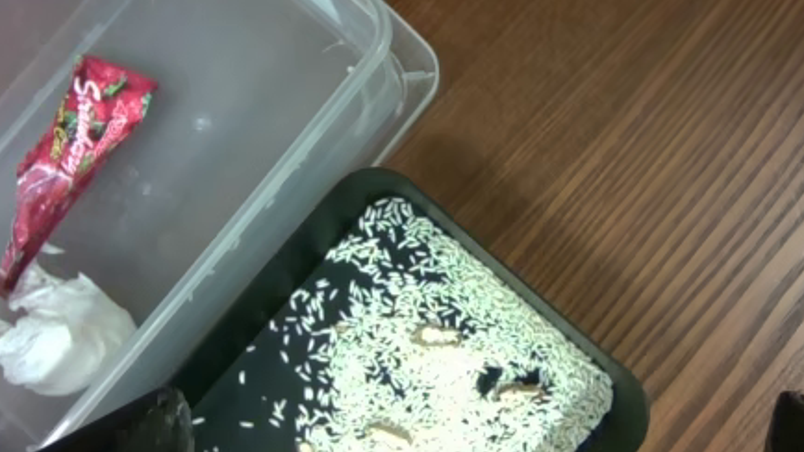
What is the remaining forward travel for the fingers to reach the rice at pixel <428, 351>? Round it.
18 centimeters
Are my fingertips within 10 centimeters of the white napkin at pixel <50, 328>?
no
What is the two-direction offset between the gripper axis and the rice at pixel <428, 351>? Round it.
left by 3 centimeters, down by 13 centimeters
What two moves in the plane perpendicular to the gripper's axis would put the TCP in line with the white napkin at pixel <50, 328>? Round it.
left by 21 centimeters, down by 11 centimeters
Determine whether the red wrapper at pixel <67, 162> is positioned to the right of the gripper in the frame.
no
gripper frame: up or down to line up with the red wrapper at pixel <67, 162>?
down
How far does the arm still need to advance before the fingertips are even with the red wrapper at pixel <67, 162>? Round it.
22 centimeters
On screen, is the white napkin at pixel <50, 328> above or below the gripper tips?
above
